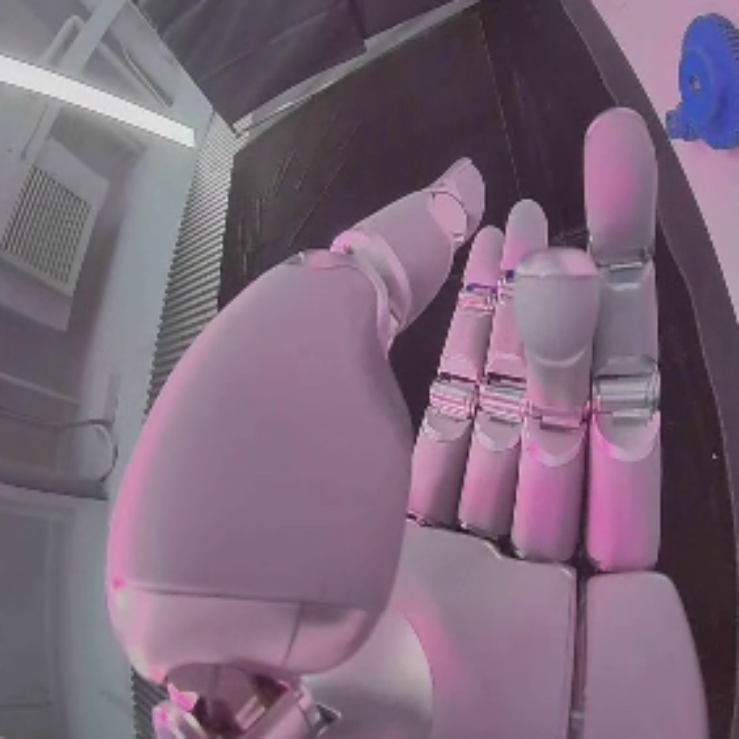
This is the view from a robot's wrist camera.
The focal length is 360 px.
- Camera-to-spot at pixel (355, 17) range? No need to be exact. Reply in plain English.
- From the viewpoint of this photo, the spot at pixel (355, 17) is 957mm away.
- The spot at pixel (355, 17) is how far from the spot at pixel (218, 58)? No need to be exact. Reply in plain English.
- The spot at pixel (218, 58) and the spot at pixel (355, 17) are 515mm apart.
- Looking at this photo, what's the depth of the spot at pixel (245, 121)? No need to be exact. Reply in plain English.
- Along the camera's viewing axis, the spot at pixel (245, 121) is 1414mm out.
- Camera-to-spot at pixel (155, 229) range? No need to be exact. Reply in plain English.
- From the look of it, the spot at pixel (155, 229) is 1508mm from the camera.
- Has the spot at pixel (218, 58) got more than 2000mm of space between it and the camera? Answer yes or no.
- no
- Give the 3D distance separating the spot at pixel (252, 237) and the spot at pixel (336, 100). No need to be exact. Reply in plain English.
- Going straight from the spot at pixel (252, 237) to the spot at pixel (336, 100) covers 481mm.
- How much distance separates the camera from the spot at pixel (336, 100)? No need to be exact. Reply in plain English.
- The spot at pixel (336, 100) sits 1087mm from the camera.
